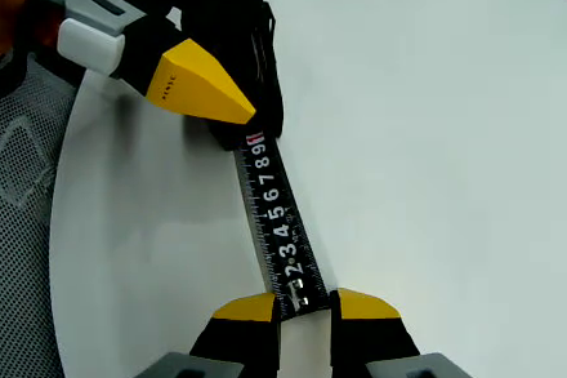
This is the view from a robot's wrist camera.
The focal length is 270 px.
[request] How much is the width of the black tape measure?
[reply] around 0.9 inches
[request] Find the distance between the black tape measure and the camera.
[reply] around 4.7 inches
